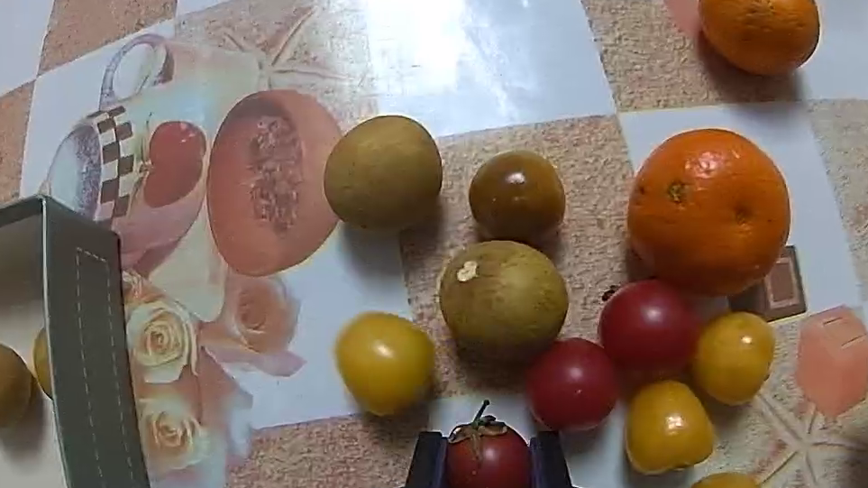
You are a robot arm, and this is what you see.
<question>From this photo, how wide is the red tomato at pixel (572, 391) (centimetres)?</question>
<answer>1.9 centimetres</answer>
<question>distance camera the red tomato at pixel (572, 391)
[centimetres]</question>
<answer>11.4 centimetres</answer>
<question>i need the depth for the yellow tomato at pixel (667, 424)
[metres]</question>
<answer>0.113 metres</answer>
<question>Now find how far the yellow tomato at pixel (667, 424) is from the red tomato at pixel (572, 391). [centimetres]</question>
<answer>2.2 centimetres</answer>
